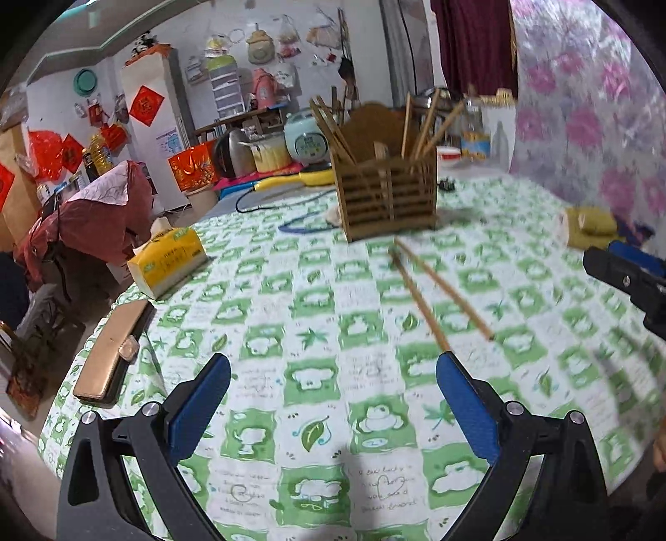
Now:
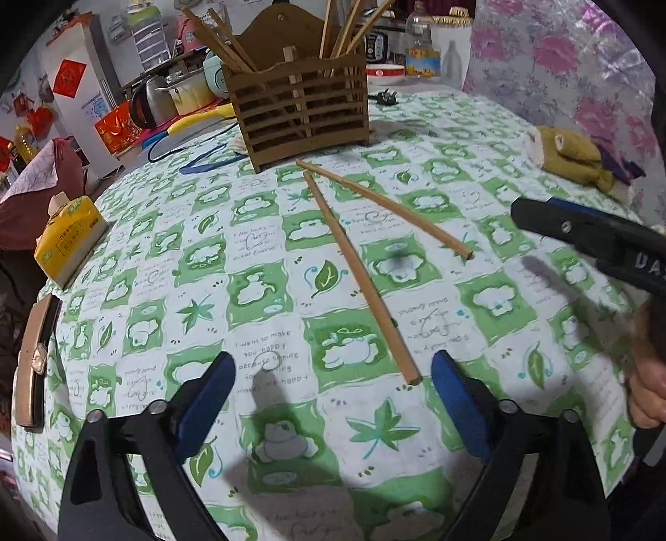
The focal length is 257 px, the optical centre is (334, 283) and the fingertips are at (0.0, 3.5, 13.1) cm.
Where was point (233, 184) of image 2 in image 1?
[331, 250]
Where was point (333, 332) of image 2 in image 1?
[414, 355]
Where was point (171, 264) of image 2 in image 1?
[285, 301]
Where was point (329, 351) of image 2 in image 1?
[411, 366]
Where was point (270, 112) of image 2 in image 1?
[364, 197]
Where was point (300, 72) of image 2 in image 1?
[389, 168]
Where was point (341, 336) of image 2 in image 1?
[419, 358]
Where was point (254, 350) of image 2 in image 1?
[361, 363]
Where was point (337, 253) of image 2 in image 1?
[416, 308]
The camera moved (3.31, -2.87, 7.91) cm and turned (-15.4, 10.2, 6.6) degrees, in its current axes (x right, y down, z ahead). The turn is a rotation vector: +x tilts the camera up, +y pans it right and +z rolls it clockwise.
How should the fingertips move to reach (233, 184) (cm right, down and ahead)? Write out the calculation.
Match in image 1: (331, 250)
Lens distortion: too large to triangulate
Estimated depth ≈ 24.6 cm
Right of the camera ≈ -10.9 cm
Down from the camera ≈ -10.6 cm
From the fingertips = (right, down, depth) - fingertips = (-10.9, -10.6, 24.6) - (0.0, 3.5, 13.1) = (-10.9, -14.1, 11.5) cm
Between the fingers? no
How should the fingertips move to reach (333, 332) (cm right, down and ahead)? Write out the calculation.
Match in image 1: (414, 355)
Lens distortion: too large to triangulate
Estimated depth ≈ 13.6 cm
Right of the camera = (x - centre x) · depth / focal length = (333 - 334) · 13.6 / 257 = -0.1 cm
Down from the camera = (y - centre y) · depth / focal length = (332 - 283) · 13.6 / 257 = 2.6 cm
From the fingertips = (right, down, depth) - fingertips = (-0.1, 2.6, 13.6) - (0.0, 3.5, 13.1) = (-0.1, -0.9, 0.5) cm
Between the fingers? maybe
